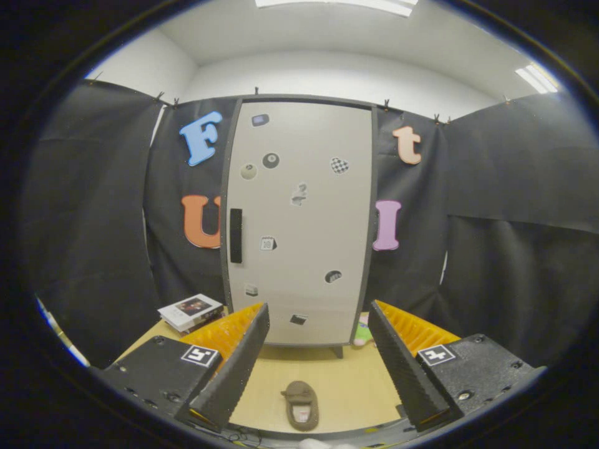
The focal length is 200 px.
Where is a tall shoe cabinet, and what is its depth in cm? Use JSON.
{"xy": [299, 225], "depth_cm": 45.8}
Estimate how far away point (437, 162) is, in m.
1.027
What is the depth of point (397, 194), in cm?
105.6
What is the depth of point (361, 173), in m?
0.451
